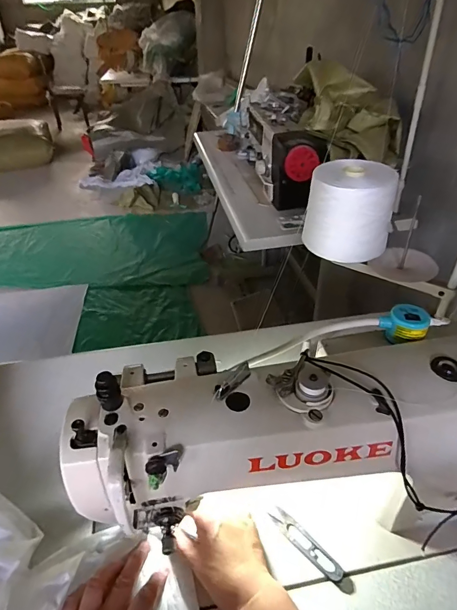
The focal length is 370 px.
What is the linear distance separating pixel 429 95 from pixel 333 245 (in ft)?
2.525

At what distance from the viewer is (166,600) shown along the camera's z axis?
39.1 cm

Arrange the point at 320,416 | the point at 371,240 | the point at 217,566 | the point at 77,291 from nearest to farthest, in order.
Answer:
the point at 320,416
the point at 217,566
the point at 371,240
the point at 77,291

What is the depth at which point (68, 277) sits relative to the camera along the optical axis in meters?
2.281

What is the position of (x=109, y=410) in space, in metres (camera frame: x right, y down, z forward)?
(-0.101, 0.089, 0.318)

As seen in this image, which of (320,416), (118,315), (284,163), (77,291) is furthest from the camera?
(77,291)

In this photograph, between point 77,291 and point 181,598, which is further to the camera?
point 77,291

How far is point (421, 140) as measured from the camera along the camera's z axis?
1.181 meters

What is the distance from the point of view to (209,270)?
2.316 m

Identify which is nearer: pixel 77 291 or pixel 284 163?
pixel 284 163

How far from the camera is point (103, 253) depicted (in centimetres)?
253.8

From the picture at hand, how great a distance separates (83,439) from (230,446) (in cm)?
11.8

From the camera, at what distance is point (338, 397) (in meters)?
0.324

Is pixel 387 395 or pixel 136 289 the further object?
pixel 136 289

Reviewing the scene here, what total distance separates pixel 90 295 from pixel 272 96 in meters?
1.510

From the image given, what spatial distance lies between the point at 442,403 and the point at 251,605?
253mm

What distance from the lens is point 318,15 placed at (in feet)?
6.925

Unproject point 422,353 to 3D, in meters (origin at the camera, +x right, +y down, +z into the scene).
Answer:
(0.191, 0.048, 0.367)

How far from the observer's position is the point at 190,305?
2055 mm

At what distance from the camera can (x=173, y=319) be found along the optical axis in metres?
1.952

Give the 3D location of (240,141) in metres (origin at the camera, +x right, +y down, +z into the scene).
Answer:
(0.055, -0.743, 1.699)

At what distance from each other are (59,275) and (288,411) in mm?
2282

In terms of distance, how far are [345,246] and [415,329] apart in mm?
360
